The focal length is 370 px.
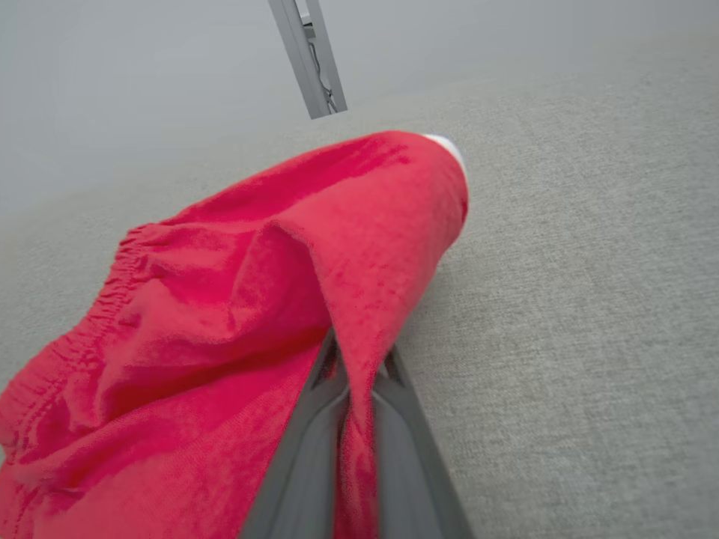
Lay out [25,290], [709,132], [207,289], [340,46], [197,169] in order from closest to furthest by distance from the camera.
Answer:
[207,289] → [709,132] → [25,290] → [197,169] → [340,46]

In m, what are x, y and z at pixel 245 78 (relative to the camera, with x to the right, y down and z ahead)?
(-0.182, -0.304, 0.607)

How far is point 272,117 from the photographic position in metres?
0.649

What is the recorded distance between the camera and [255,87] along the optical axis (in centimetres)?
61.6

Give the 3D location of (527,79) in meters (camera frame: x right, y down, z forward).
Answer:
(0.131, -0.149, 0.302)

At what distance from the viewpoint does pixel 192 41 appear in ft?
1.869

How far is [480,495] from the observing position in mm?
105

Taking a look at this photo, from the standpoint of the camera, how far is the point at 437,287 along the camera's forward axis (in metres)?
0.160

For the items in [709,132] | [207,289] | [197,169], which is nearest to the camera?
[207,289]

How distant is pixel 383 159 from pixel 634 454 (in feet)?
0.380

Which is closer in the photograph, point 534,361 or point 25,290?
point 534,361

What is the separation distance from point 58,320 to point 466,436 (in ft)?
0.760

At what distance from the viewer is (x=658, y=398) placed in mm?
113

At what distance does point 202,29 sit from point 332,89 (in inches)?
8.21

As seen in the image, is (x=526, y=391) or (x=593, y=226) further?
(x=593, y=226)

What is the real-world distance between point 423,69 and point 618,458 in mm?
627

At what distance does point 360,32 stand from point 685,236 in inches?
22.04

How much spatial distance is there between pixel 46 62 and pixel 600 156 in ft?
2.519

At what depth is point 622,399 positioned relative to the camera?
0.377 feet

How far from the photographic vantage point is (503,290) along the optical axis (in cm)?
15.2

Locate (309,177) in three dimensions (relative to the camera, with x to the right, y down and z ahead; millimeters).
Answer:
(-17, -31, 127)

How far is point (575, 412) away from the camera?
115 mm

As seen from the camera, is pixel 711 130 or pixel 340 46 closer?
pixel 711 130
